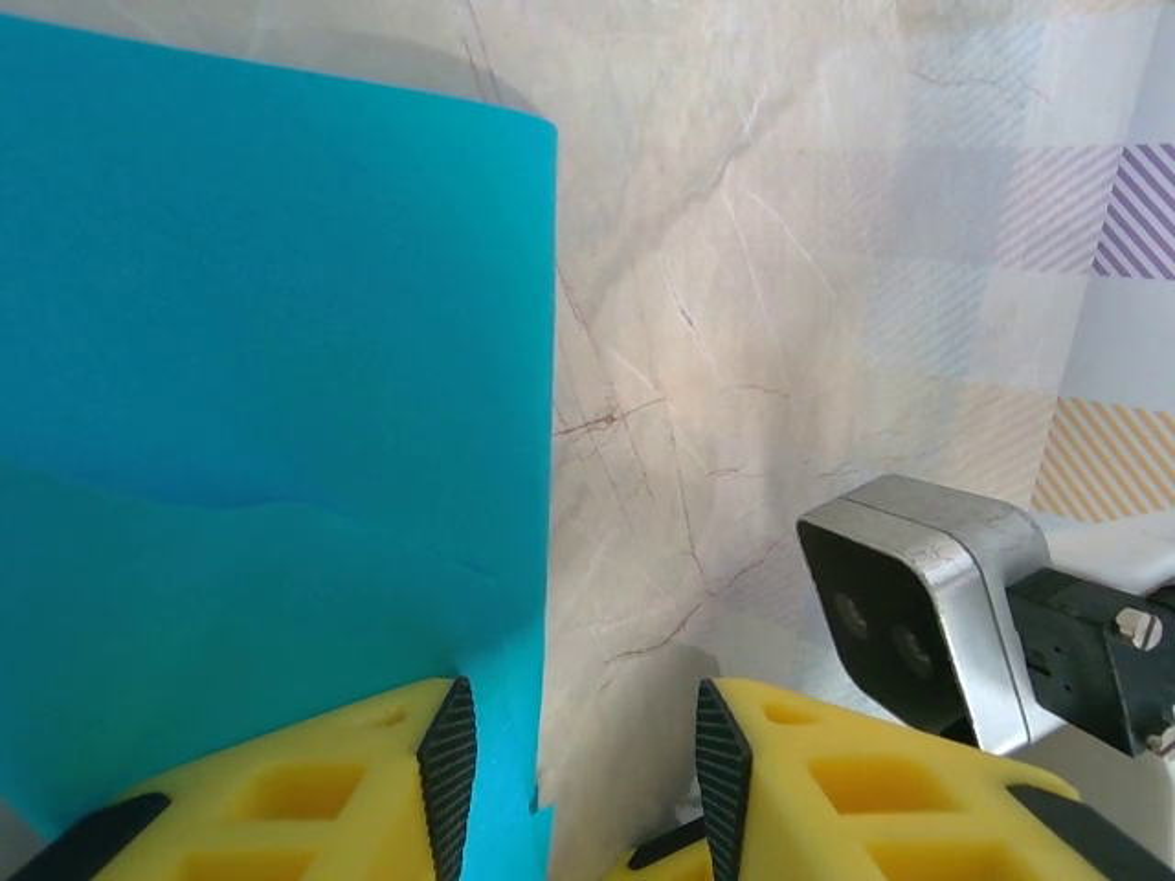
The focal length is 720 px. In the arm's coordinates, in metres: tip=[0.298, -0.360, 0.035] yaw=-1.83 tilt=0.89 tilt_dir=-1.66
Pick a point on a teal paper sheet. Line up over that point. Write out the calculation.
Teal paper sheet: at (279, 276)
Going straight down, the gripper lands at: (507, 674)
Error right in the picture ~ -0.025 m
Error up in the picture ~ 0.056 m
Picture right, in the arm's axes = (cos(yaw), sin(yaw)) = (cos(-1.83), sin(-1.83)) = (-0.256, -0.967)
Picture up, in the arm's axes = (-sin(yaw), cos(yaw)) = (0.967, -0.256)
Move = error right * picture right + error up * picture up = -0.025 * (-0.256, -0.967) + 0.056 * (0.967, -0.256) = (0.061, 0.010) m
Goal = tip + move = (0.298, -0.360) + (0.061, 0.010) = (0.359, -0.350) m
Length of the move = sqrt(0.061**2 + 0.010**2) = 0.062 m
Lined up already (within 0.02 m)? 0.062 >= 0.02, so no
